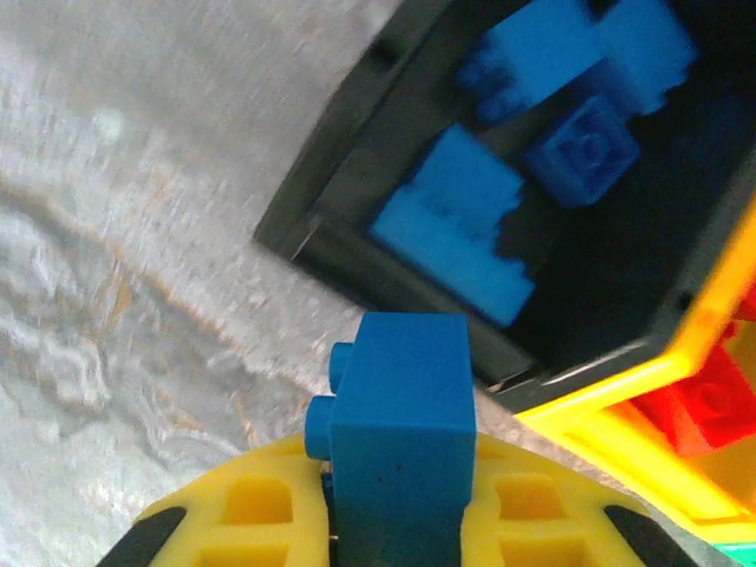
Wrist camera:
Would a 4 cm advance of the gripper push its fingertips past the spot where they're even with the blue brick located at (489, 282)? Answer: Nope.
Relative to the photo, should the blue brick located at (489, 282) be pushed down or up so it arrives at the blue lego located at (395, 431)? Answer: Down.
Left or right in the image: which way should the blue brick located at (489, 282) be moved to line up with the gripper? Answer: Left.
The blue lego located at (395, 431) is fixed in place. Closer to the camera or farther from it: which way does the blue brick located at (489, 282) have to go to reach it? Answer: Closer.
